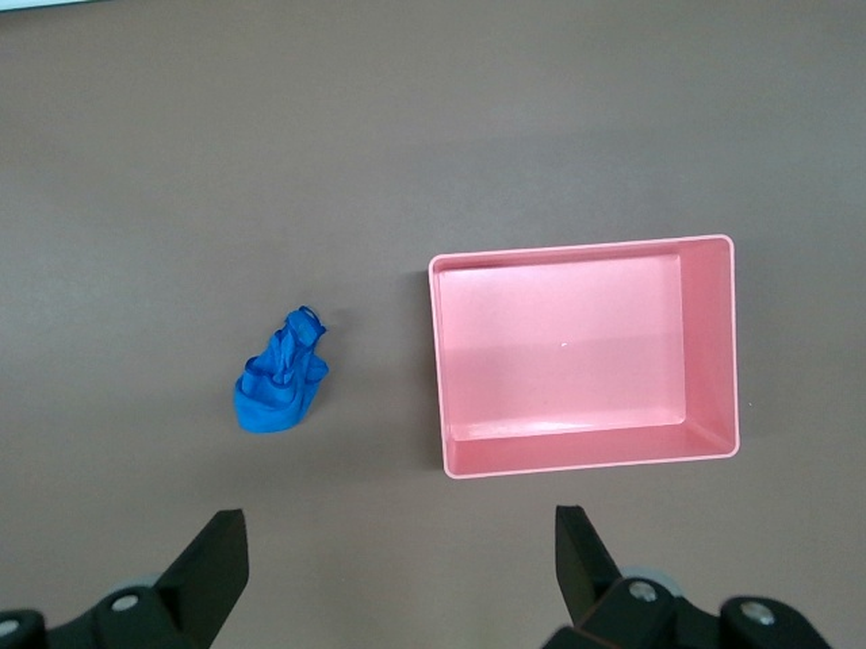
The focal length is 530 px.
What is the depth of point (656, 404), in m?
0.654
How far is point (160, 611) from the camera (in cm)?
10.2
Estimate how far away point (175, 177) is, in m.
0.632
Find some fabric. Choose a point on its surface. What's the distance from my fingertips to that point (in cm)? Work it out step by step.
Where the fingertips would meet: pixel (401, 517), depth: about 16.4 cm
Fabric: pixel (278, 384), depth: about 62.1 cm
Forward = object depth - fingertip depth = 62.1 - 16.4 = 45.7 cm
Right of the fingertips: about -17.7 cm
Down from the fingertips: about 0.9 cm
Distance = sqrt(forward^2 + right^2 + down^2) = sqrt(45.7^2 + (-17.7)^2 + 0.9^2) = 49.0 cm
